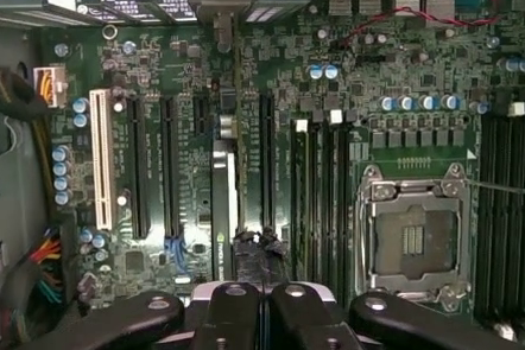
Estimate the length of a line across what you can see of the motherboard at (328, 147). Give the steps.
Actual size ≈ 27.3 cm
Endpoints: (54, 147), (481, 147)
Size in pixels = 481 - 54 = 427 px
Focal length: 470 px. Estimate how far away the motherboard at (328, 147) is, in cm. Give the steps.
Distance from the camera = focal length · actual size / size in pixels = 470 · 27.3 / 427 = 30.0 cm
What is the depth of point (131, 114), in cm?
28.7
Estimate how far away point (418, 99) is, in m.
0.297
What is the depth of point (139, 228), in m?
0.298
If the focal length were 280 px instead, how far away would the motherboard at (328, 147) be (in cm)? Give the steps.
Distance from the camera = focal length · actual size / size in pixels = 280 · 27.3 / 427 = 17.9 cm
